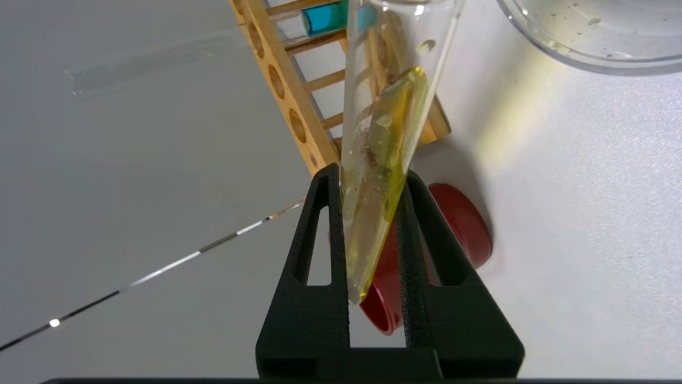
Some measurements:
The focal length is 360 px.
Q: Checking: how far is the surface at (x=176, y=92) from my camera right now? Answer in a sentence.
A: The distance from the camera to the surface at (x=176, y=92) is 394 millimeters.
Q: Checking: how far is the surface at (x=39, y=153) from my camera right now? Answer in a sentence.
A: The distance from the camera to the surface at (x=39, y=153) is 353 millimeters.
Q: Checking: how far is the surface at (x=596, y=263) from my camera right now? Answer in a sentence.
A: The distance from the camera to the surface at (x=596, y=263) is 177 millimeters.
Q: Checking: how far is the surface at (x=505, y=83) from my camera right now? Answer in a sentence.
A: The distance from the camera to the surface at (x=505, y=83) is 177 millimeters.
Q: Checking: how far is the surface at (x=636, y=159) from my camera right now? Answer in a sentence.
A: The distance from the camera to the surface at (x=636, y=159) is 140 millimeters.
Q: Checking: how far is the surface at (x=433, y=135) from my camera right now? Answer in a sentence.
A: The distance from the camera to the surface at (x=433, y=135) is 228 millimeters.
